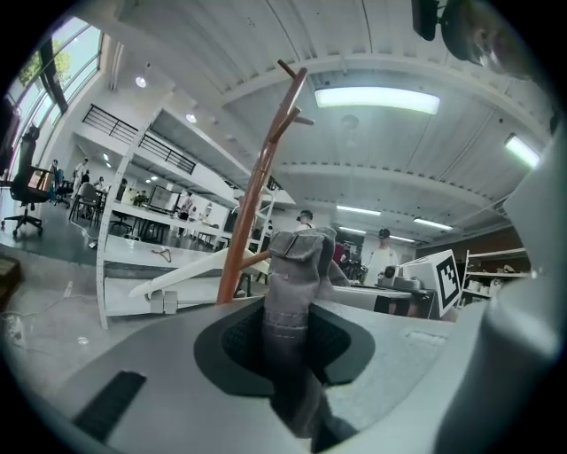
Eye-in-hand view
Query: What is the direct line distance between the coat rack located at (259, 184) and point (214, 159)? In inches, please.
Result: 63.9 inches
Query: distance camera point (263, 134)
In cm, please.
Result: 227.3 centimeters
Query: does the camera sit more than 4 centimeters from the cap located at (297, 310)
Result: yes
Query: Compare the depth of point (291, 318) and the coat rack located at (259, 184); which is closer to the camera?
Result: point (291, 318)
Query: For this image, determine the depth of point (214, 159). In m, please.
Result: 1.455 meters
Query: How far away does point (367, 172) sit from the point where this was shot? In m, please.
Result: 2.358 meters
